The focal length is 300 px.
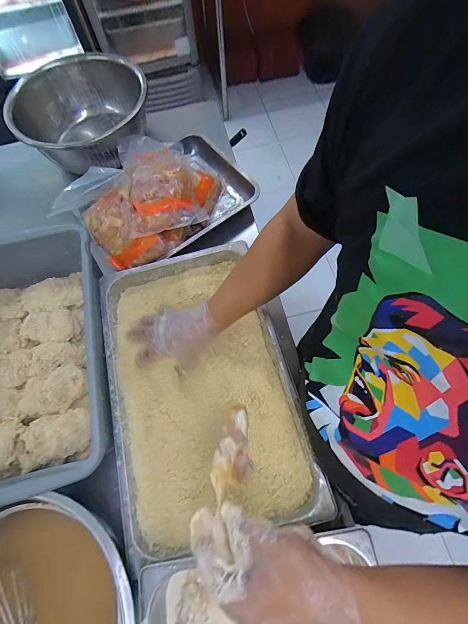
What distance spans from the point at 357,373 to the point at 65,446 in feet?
1.600

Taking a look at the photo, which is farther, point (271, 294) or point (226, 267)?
point (226, 267)

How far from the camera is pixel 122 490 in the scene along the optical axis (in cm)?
48.7

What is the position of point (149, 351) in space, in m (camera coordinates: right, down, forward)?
(-0.163, 0.076, 0.577)

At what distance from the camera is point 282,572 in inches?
10.61

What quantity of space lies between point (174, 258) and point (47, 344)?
0.303 meters

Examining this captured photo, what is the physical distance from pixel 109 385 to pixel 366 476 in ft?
1.438

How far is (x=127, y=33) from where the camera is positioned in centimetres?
183.7

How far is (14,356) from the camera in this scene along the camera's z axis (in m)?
0.588

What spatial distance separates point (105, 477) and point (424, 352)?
21.93 inches

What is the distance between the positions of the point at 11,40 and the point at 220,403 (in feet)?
7.834

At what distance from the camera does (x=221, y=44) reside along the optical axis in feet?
6.476

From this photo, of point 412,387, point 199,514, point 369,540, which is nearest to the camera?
point 412,387

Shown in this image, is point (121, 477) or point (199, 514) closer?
point (199, 514)

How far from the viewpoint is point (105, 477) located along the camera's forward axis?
535 mm

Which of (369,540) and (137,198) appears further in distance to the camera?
(137,198)

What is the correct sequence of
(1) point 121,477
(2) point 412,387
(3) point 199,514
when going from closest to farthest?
(2) point 412,387 → (3) point 199,514 → (1) point 121,477

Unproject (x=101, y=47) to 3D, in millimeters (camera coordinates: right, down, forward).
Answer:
(-769, -1536, 1742)

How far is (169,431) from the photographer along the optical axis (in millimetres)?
551

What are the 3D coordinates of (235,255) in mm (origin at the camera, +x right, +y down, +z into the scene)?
(3, -124, 660)

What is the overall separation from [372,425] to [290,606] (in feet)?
0.554

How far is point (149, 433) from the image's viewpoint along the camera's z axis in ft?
1.771

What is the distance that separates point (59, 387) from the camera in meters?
0.541
